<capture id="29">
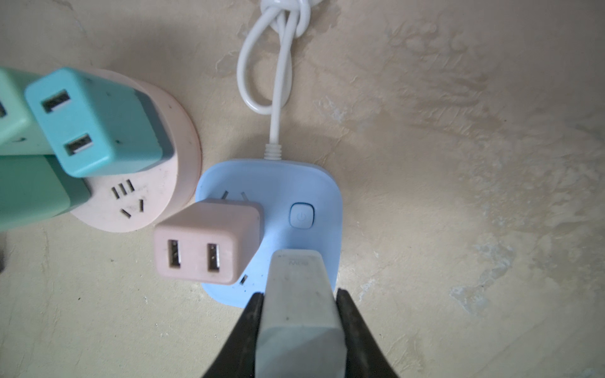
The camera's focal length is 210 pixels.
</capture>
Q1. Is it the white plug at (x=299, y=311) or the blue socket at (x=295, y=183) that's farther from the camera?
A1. The blue socket

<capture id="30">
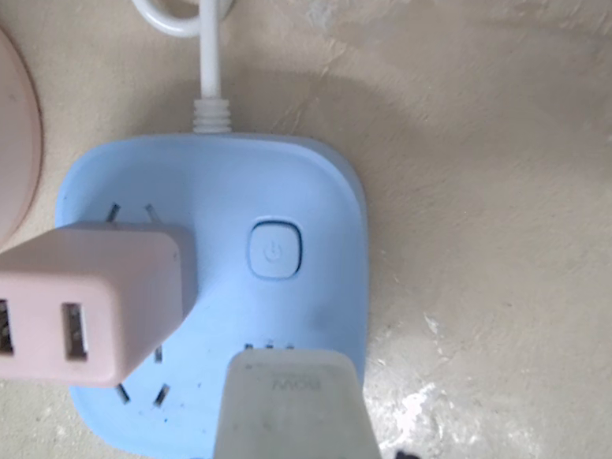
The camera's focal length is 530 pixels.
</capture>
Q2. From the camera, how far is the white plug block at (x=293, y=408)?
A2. Approximately 106 mm

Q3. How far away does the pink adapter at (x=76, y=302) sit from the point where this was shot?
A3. Approximately 118 mm

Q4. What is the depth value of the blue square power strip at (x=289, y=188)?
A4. Approximately 151 mm

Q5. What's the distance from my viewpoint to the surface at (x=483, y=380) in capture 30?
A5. Approximately 186 mm

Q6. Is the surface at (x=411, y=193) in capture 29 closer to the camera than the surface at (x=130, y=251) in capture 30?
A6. No

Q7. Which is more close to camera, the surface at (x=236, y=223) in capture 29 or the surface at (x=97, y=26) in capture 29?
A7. The surface at (x=236, y=223) in capture 29

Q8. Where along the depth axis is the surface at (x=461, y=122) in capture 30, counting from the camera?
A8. Approximately 169 mm

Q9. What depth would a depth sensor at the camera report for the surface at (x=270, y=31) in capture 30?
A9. Approximately 172 mm

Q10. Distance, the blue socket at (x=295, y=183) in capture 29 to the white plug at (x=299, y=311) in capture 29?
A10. Approximately 71 mm

